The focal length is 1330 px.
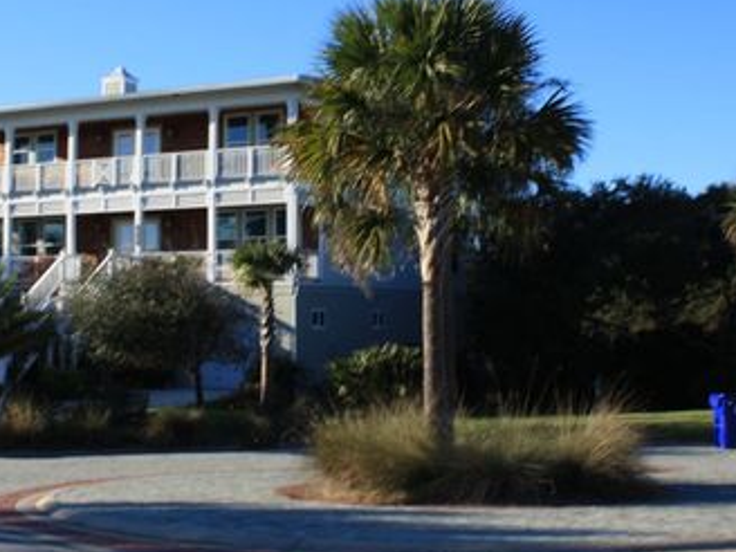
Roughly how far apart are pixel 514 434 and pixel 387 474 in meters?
1.74

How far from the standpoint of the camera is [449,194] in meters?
18.1

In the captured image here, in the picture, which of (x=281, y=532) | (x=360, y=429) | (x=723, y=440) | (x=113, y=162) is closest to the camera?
(x=281, y=532)

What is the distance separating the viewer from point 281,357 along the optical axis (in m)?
33.3

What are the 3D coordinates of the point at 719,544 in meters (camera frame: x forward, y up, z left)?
(11.59, -2.24, -2.93)

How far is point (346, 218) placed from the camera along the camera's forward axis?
1883 cm

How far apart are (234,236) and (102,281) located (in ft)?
24.0

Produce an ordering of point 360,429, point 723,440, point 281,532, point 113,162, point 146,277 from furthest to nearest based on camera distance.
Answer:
point 113,162 → point 146,277 → point 723,440 → point 360,429 → point 281,532

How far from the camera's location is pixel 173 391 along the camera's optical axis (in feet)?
113

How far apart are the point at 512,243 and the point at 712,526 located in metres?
7.76

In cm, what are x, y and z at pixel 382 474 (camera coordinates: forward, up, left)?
(1457, -213, -15)

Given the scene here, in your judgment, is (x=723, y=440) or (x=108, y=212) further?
(x=108, y=212)

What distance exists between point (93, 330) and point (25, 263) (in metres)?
9.58

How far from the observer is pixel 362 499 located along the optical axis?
1464cm

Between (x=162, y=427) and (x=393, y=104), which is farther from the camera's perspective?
(x=162, y=427)

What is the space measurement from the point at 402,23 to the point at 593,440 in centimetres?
603

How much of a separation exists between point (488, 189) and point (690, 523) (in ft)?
22.7

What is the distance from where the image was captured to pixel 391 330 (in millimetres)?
36941

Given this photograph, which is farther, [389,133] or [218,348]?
[218,348]

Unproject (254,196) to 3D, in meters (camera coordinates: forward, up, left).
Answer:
(36.00, 2.16, 3.07)

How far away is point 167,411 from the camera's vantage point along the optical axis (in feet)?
82.7

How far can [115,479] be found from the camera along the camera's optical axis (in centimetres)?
1804

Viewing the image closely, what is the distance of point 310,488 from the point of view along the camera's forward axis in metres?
15.7
